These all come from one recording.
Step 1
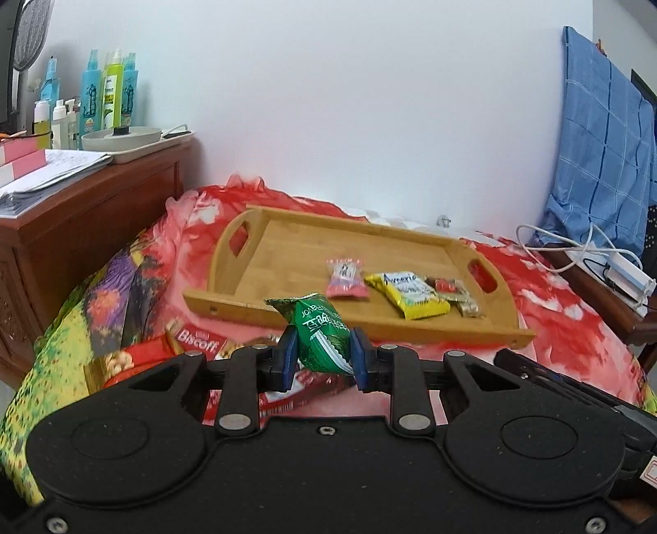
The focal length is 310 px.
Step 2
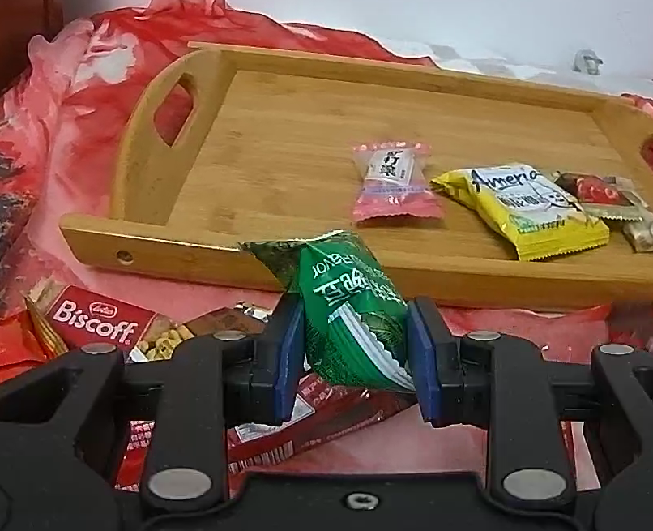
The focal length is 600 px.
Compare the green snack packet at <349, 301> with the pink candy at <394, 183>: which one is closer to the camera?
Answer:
green snack packet
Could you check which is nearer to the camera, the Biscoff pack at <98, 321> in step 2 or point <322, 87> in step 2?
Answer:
Biscoff pack at <98, 321> in step 2
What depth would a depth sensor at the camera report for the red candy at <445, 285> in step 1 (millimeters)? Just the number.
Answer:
347
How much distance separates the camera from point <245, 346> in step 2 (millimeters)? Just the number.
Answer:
110
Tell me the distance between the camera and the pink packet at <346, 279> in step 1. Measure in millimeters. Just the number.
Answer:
328
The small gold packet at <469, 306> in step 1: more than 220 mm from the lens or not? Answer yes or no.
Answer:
Yes
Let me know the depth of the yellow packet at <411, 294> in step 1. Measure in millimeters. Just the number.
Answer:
325
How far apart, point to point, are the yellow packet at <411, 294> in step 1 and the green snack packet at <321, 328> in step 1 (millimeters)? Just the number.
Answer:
210
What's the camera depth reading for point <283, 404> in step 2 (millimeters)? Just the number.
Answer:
104
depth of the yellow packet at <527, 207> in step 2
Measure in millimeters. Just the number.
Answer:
311
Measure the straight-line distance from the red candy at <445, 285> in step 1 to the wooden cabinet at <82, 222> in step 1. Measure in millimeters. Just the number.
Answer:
469
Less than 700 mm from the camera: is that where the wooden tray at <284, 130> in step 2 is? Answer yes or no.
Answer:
Yes
